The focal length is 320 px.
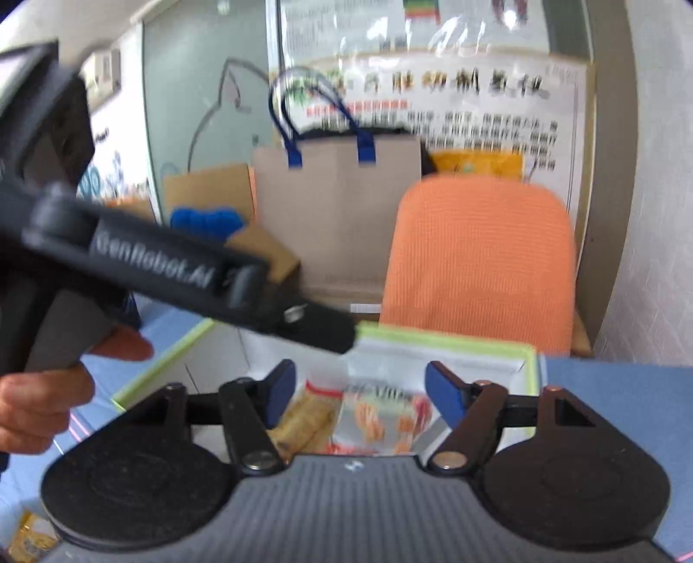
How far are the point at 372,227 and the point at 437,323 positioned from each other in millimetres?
281

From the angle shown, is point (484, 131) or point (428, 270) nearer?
point (428, 270)

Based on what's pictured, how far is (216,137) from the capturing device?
3.742 ft

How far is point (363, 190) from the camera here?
2.401ft

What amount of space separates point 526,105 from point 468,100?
0.531ft

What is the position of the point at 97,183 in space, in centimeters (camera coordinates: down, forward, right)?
(-74.8, 164.2, -184.7)

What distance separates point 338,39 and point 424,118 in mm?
378

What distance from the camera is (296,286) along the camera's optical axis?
87.1cm

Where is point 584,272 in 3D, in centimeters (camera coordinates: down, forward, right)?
(-5.3, 82.9, 70.5)

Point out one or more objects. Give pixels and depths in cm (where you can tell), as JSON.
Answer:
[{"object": "silver packet", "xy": [381, 415]}, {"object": "yellow packet", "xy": [307, 415], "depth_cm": 25.5}]

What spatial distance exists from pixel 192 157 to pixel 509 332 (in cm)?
139.8

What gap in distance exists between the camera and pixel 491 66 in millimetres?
666

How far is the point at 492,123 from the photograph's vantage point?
75.0cm

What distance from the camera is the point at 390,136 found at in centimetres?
70.2

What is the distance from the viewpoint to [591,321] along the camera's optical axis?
0.88 meters

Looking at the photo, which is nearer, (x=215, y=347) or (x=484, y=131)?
(x=215, y=347)

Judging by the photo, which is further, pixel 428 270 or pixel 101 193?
pixel 101 193

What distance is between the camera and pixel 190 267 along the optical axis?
71mm
